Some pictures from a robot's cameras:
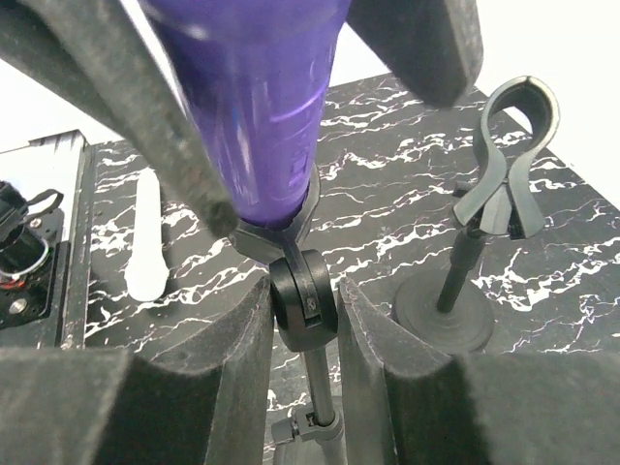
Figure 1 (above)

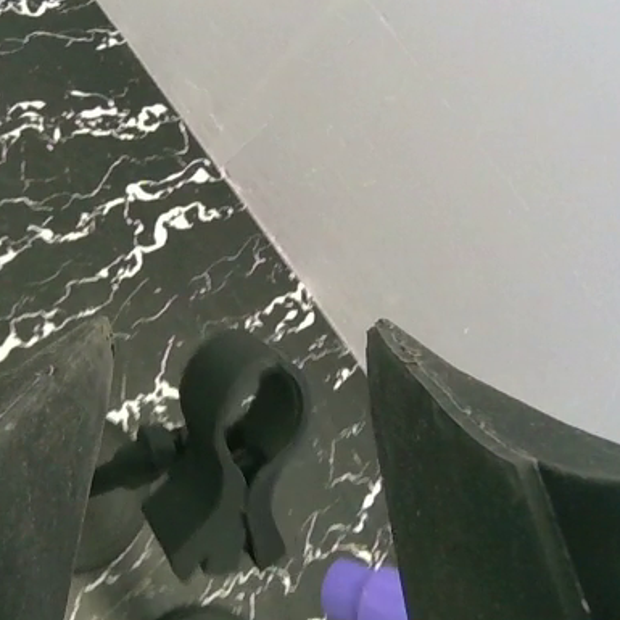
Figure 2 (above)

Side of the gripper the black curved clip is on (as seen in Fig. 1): right
